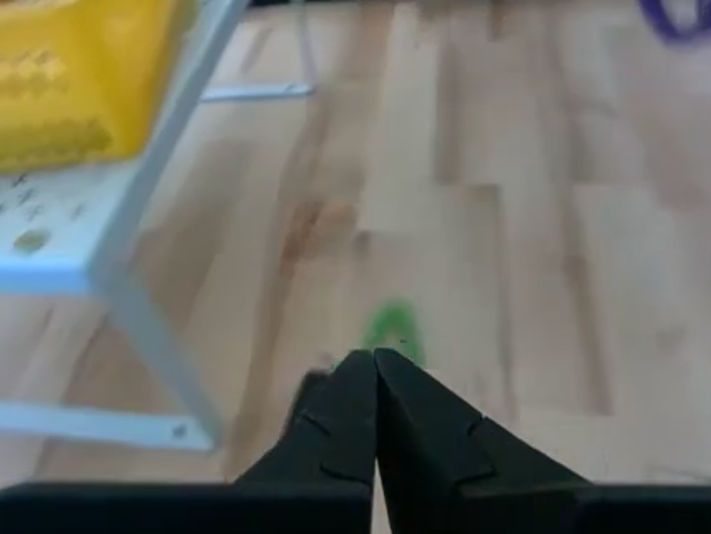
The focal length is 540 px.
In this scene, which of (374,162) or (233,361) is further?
(374,162)

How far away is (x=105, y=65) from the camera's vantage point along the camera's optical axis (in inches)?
6.06

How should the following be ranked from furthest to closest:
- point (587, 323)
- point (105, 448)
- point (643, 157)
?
point (643, 157) → point (587, 323) → point (105, 448)

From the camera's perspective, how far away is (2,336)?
0.311 meters

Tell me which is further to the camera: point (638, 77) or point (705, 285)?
point (638, 77)

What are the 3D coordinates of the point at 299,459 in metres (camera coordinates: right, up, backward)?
(-0.007, -0.022, -0.062)

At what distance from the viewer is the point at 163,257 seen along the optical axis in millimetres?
341

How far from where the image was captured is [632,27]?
45.6 cm

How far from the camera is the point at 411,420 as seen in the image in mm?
76

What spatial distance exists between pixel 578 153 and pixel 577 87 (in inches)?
3.06

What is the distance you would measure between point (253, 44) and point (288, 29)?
38 mm

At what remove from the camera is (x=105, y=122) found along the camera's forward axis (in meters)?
0.164

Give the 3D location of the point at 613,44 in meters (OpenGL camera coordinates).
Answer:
(0.206, 0.178, -0.443)

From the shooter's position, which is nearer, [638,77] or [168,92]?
[168,92]

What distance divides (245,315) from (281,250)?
51 millimetres

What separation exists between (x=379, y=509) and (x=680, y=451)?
13.0 cm

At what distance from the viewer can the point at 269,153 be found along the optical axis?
399 millimetres

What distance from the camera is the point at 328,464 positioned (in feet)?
0.200

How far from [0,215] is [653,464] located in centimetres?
26.8

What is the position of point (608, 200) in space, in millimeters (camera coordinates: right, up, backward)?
(152, 40, -334)

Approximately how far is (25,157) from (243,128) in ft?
0.859

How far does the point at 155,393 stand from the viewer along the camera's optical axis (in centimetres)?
27.6

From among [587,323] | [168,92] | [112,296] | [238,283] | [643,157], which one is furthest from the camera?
[643,157]
